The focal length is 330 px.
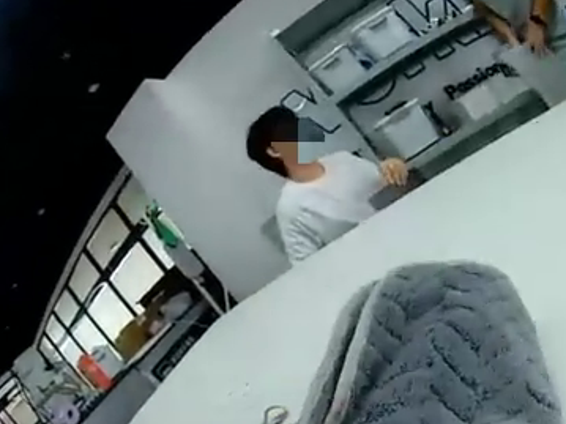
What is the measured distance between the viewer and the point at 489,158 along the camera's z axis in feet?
1.975

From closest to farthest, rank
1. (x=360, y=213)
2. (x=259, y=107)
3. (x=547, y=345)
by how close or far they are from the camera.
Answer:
(x=547, y=345) < (x=360, y=213) < (x=259, y=107)

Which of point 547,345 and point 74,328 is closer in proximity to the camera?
point 547,345

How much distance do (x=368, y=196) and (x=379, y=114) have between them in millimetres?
1095

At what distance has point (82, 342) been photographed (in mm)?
4484

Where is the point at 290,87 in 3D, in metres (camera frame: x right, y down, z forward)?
(0.055, -0.957, 2.400)

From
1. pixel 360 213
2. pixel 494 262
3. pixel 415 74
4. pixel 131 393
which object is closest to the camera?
pixel 494 262

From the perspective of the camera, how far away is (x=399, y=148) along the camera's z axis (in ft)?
6.031

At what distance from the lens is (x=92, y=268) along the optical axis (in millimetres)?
4160

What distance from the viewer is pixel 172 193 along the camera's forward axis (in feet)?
9.050

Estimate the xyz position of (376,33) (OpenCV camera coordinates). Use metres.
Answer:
(0.490, -1.025, 1.611)

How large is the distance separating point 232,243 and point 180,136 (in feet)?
3.327

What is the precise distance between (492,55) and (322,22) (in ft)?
3.992

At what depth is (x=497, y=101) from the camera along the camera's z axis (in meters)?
1.587

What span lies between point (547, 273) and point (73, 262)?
500.4 centimetres

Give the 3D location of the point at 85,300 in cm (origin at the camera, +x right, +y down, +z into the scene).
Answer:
(-305.6, 118.2, 434.9)

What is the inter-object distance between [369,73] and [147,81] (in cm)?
193.5

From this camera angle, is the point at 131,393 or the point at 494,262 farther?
the point at 131,393

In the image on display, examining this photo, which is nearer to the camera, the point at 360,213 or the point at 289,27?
the point at 360,213

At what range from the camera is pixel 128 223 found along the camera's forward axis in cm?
380.3

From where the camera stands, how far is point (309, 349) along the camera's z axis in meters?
0.395

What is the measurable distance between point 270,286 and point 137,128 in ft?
7.815

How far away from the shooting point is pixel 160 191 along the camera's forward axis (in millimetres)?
2790
